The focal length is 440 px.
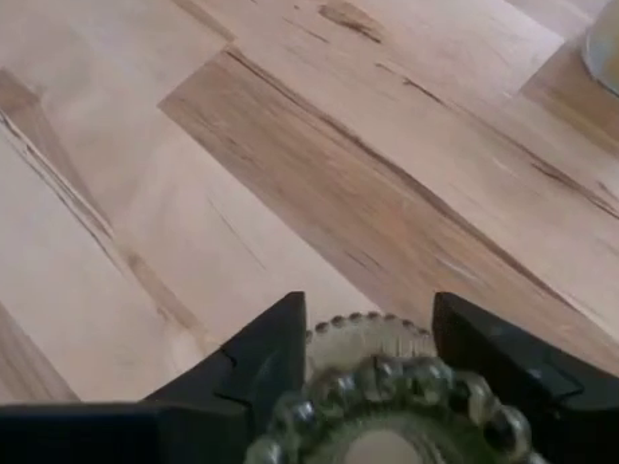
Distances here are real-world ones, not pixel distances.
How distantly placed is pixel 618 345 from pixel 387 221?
0.09 meters

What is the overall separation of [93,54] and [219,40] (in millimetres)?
53

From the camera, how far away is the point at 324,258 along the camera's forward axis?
15.1 centimetres

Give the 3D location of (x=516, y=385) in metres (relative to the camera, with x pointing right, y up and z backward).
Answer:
(0.032, -0.024, -0.065)

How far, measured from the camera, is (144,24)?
189mm

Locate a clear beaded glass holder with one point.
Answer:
(388, 394)

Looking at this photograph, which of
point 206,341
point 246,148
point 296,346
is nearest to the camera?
point 296,346

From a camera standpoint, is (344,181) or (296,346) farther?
(344,181)

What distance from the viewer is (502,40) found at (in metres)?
0.17

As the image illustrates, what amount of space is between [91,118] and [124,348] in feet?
0.30

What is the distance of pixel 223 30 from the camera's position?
184 mm

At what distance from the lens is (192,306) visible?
151 mm

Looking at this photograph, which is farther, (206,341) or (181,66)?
(181,66)

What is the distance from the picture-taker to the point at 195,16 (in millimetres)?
188

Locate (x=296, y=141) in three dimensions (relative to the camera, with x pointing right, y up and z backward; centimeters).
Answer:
(-0.5, 3.4, -16.6)

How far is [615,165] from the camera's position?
0.15 metres

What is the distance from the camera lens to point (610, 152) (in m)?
0.15

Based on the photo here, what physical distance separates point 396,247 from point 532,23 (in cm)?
11.2
